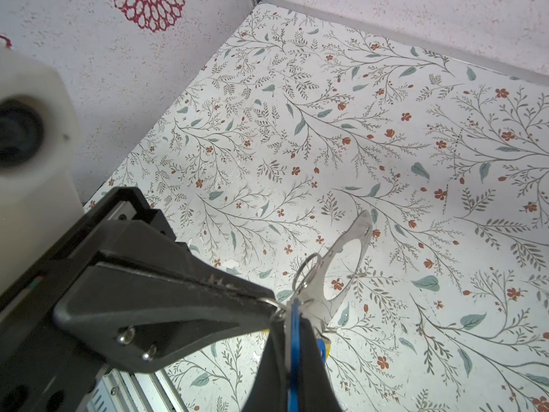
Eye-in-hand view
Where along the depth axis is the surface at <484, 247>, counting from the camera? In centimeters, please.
approx. 29.1 cm
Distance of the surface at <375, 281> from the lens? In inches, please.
approx. 12.8 in
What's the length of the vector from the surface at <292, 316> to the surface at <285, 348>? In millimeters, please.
approx. 15 mm
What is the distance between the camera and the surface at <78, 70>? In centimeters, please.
approx. 51.3 cm
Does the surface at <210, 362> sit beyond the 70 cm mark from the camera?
no
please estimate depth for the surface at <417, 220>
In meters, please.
approx. 0.329 m
